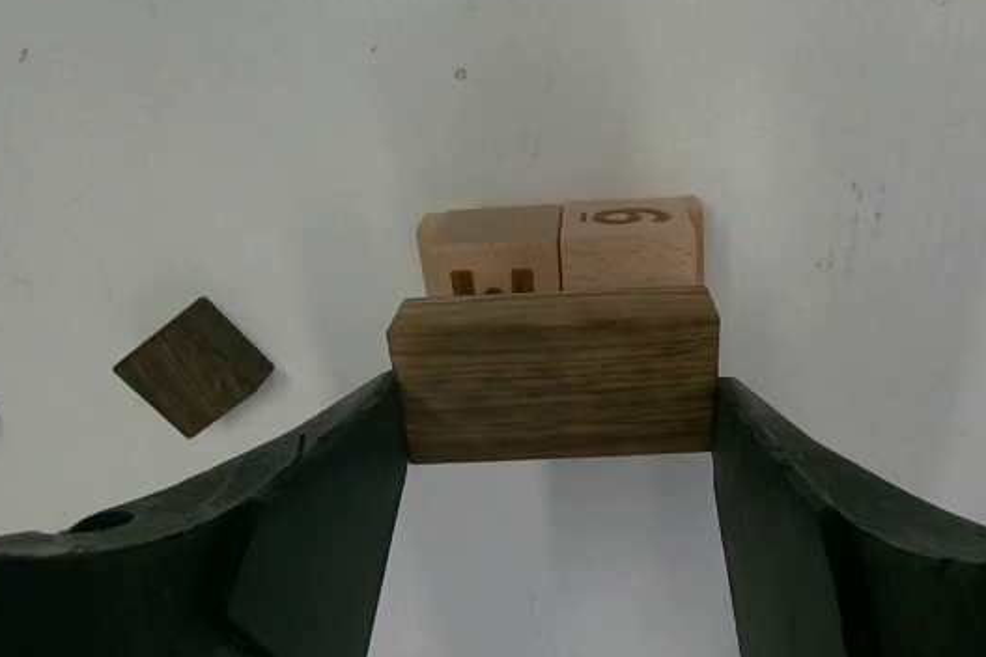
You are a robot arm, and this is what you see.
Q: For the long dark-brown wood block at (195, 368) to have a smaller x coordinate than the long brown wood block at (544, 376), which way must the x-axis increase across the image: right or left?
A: Right
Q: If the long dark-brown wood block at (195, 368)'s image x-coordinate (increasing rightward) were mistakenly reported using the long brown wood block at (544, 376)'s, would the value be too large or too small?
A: Too large
